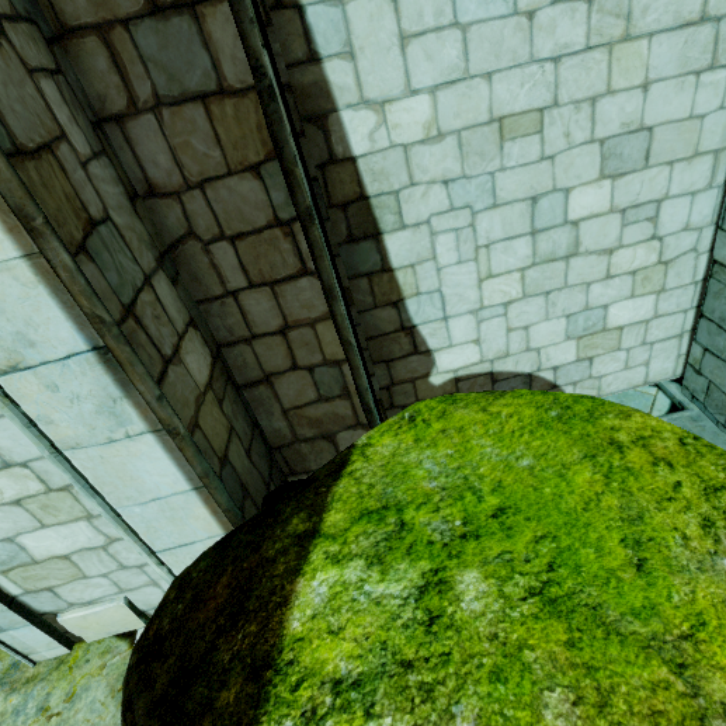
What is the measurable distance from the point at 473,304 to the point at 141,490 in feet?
10.2

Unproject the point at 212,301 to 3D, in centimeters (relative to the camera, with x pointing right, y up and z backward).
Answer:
(-105, 45, -326)

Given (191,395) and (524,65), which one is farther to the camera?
(524,65)

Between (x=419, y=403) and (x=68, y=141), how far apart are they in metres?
2.11

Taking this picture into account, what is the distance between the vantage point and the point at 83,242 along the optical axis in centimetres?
215

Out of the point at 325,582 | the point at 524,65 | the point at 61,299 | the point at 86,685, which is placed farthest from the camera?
the point at 86,685

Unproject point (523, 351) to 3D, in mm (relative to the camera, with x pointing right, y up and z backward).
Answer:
(1732, 132, -4707)

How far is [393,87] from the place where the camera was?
3141 mm

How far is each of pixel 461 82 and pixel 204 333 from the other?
2620mm

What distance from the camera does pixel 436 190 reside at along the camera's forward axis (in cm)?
360

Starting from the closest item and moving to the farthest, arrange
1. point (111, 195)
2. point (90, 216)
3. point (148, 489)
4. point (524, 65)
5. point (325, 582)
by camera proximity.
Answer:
point (325, 582) → point (90, 216) → point (111, 195) → point (148, 489) → point (524, 65)

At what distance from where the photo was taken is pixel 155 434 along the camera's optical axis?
2.60 m

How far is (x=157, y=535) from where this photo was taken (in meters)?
3.12

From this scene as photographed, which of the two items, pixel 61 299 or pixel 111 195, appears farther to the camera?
pixel 111 195

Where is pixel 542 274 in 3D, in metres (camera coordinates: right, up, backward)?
(1.74, 0.86, -4.16)

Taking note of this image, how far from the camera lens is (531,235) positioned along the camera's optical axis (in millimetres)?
3909

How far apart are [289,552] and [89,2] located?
2.75 m

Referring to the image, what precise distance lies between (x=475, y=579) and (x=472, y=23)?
11.3ft

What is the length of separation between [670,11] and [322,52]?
2.56 m

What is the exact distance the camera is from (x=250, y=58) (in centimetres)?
239

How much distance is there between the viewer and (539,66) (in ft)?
10.2

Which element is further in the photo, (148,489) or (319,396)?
(319,396)

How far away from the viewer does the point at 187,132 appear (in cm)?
261
